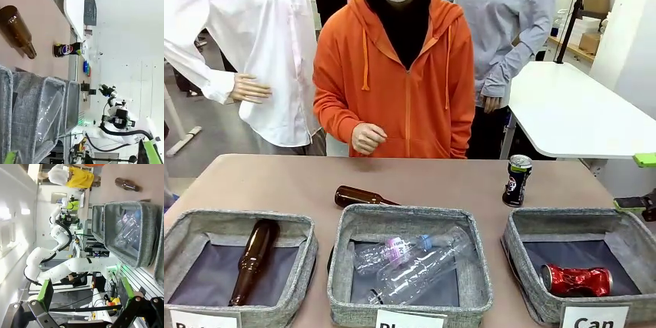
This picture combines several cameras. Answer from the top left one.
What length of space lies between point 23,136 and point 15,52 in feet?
0.769

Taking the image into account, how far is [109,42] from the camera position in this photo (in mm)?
3817

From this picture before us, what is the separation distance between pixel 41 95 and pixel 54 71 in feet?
1.636

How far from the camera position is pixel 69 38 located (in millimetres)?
1195

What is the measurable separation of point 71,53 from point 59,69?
0.498ft

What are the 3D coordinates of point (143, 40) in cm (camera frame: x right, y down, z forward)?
(110.1, -75.3, 372.8)

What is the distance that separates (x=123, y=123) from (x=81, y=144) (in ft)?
4.559

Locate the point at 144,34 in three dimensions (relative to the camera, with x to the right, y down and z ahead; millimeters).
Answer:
(1138, -874, 3720)

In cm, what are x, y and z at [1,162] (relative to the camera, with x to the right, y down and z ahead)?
(-16.1, 16.1, 38.8)

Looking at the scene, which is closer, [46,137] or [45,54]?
[46,137]

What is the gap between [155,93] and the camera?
369.5 centimetres

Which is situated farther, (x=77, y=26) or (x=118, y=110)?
(x=77, y=26)

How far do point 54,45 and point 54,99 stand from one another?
0.297m

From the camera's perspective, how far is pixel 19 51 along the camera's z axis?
1.919 ft

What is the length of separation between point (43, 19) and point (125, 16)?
300.9 cm

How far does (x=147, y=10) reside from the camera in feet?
10.444

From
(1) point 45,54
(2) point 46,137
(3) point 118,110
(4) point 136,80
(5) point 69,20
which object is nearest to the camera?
(2) point 46,137

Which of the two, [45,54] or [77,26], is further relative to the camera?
[77,26]

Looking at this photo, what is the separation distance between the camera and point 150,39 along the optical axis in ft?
12.150

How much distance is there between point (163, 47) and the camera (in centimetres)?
366.7

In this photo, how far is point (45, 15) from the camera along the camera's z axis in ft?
2.622

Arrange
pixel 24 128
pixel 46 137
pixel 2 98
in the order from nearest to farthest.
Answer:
pixel 2 98 < pixel 24 128 < pixel 46 137

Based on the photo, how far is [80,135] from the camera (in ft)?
7.119
